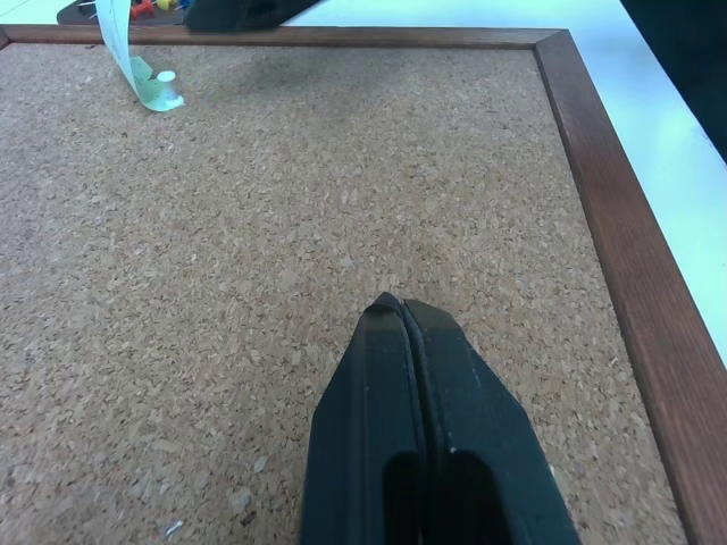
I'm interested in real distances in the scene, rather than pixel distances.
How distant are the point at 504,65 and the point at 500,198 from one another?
9.1 cm

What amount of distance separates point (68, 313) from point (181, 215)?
0.135 feet

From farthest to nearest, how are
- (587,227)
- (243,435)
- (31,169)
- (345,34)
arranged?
(345,34) → (31,169) → (587,227) → (243,435)

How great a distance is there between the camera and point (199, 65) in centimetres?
20.4

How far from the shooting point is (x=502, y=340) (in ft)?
0.342

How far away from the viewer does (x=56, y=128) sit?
17.3 centimetres

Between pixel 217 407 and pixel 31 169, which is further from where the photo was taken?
pixel 31 169

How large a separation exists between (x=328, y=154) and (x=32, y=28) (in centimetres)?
20.0

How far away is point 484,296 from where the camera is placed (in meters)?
0.113

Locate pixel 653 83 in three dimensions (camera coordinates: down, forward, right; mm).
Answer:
(-83, 190, 124)

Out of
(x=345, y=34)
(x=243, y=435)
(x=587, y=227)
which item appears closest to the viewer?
(x=243, y=435)

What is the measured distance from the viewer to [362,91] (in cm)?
18.2

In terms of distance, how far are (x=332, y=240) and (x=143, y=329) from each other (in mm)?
54

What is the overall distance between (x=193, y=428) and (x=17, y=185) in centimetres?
11.6

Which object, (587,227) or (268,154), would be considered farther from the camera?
(268,154)

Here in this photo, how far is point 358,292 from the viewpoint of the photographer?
4.52 inches

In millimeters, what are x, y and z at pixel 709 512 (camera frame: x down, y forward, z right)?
(42, 79, 61)

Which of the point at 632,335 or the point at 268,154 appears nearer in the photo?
the point at 632,335

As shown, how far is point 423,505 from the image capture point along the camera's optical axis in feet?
0.200

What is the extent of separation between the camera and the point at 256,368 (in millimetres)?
102

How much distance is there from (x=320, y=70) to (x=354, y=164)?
7.1cm

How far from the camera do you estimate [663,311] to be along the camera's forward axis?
0.348 feet

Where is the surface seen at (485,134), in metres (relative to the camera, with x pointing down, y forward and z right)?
(-0.050, 0.159, 0.043)
